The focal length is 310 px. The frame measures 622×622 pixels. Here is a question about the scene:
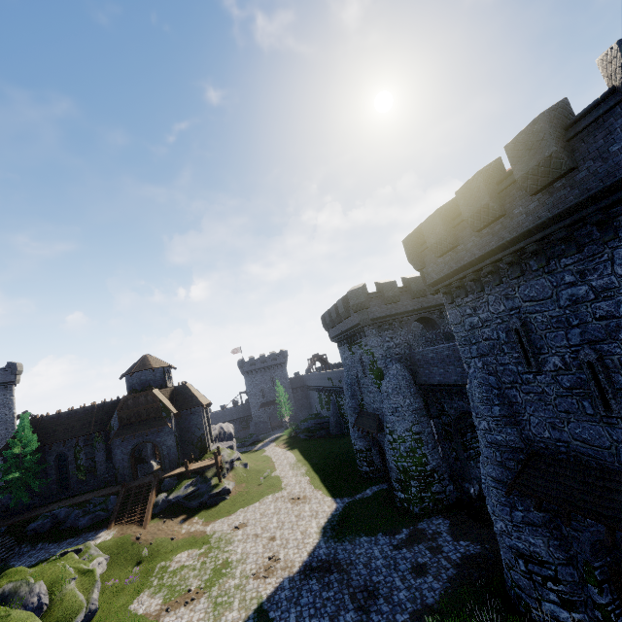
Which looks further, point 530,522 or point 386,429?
point 386,429

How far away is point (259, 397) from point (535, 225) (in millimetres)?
68187

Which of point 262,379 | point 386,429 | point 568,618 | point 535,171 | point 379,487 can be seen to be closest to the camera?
point 535,171

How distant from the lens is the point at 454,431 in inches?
877

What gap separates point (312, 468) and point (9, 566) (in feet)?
87.0

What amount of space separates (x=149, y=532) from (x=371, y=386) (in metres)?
22.4

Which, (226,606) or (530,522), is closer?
(530,522)

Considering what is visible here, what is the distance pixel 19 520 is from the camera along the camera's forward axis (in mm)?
28672

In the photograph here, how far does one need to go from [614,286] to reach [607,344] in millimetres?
1747

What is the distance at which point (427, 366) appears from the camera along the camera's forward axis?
23.5m

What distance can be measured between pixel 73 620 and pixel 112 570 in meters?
5.53

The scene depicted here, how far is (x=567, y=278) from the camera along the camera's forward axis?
9.87 meters

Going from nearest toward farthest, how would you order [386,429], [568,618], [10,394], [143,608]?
[568,618], [143,608], [386,429], [10,394]

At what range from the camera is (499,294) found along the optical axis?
12.5 m

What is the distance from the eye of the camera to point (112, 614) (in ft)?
60.3

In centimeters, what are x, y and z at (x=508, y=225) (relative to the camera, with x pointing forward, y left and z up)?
(1095, -696, 299)

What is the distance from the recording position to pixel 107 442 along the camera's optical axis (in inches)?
1431

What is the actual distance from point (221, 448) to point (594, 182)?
40958 millimetres

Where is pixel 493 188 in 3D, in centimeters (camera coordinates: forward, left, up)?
(1106, -648, 437)

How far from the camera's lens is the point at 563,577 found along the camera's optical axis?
11602mm

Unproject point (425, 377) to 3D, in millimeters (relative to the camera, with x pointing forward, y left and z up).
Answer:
(24016, -8818, -5141)

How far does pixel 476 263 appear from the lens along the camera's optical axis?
504 inches

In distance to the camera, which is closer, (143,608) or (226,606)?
(226,606)
